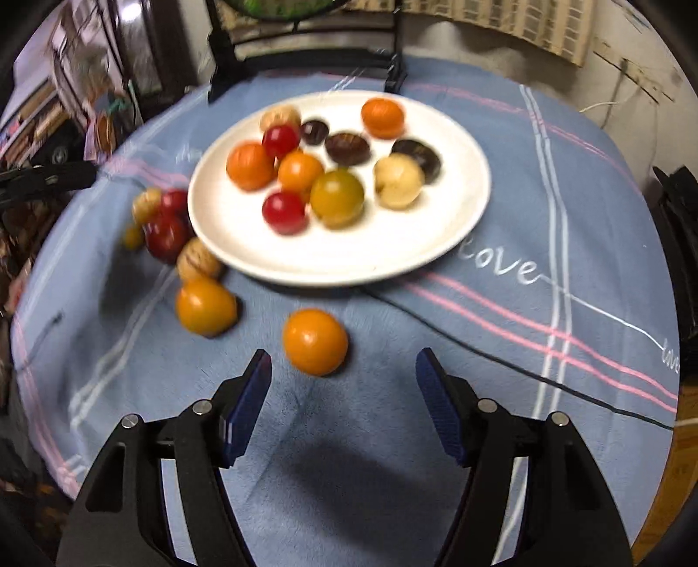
Between the orange at (315, 341) and the spot at pixel (280, 227), which is further from where the shot was taken?
the spot at pixel (280, 227)

what is distance of the spot at pixel (313, 397) to the camera
14.5 centimeters

From where the camera is, is the spot at pixel (494, 381) the more distant one compared to the spot at pixel (305, 74)? Yes or no?
no

What's the depth of the spot at pixel (387, 369) in this frame?
14.7 centimeters

